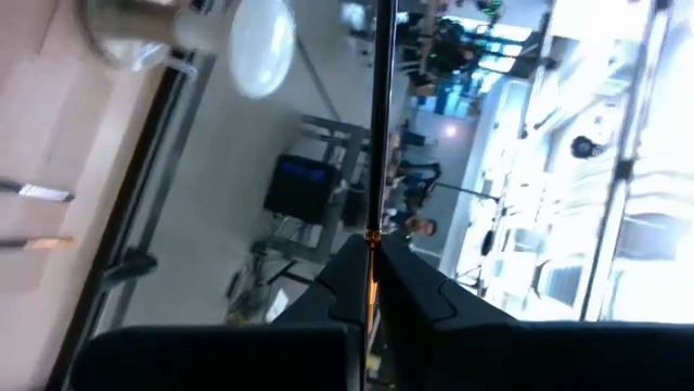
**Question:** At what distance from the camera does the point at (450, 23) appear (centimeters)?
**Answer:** roughly 361.6 centimeters

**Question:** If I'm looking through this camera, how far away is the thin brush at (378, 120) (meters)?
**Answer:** roughly 0.089 meters

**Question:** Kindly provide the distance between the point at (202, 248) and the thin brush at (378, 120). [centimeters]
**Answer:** roughly 224.1 centimeters

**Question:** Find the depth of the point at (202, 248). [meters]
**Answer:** roughly 2.124 meters

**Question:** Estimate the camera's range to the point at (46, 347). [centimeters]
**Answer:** roughly 36.6 centimeters

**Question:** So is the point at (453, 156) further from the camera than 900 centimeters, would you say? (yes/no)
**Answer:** no

